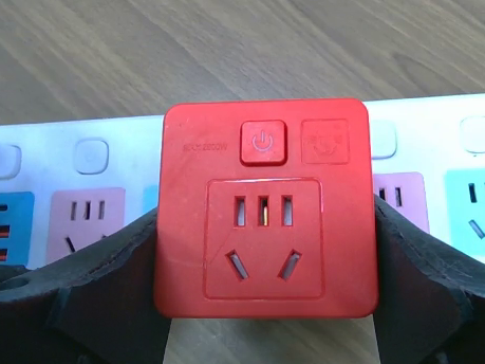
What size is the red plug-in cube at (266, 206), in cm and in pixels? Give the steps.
Real span ≈ 5.7 cm
Endpoints: (266, 102), (266, 316)
Span in pixels = 316 − 102 = 214 px
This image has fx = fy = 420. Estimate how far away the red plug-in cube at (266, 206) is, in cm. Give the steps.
Depth = focal length × real span / span in pixels = 420 × 5.7 / 214 = 11.2 cm
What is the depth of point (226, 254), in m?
0.110
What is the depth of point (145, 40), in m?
0.229
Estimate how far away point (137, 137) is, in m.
0.182
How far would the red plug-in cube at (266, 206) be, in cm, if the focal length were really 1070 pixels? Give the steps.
Depth = focal length × real span / span in pixels = 1070 × 5.7 / 214 = 28.5 cm
